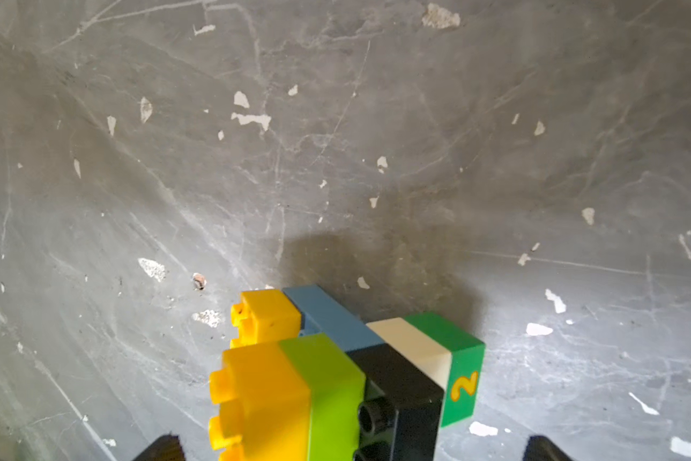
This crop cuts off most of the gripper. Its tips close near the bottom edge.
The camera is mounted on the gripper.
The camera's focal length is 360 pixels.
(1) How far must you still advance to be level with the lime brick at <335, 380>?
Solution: 0.8 inches more.
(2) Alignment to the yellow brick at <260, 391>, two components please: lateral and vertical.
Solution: I'd say 1.0 inches left and 0.3 inches up.
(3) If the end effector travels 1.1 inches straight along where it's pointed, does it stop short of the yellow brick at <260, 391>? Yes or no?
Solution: no
